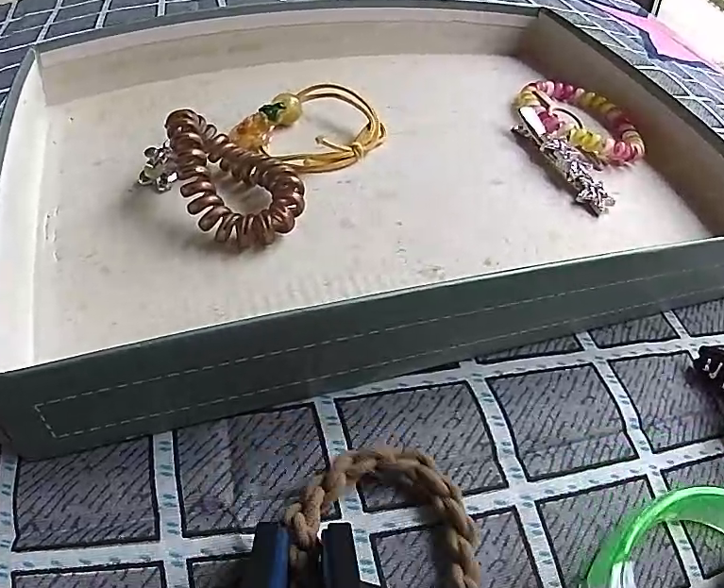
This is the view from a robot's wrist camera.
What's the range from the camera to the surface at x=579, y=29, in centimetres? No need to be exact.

30

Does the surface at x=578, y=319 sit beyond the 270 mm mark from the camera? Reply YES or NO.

NO

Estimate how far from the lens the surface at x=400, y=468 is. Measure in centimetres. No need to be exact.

14

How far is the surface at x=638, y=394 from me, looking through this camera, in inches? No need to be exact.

6

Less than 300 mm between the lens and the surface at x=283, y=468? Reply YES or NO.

YES

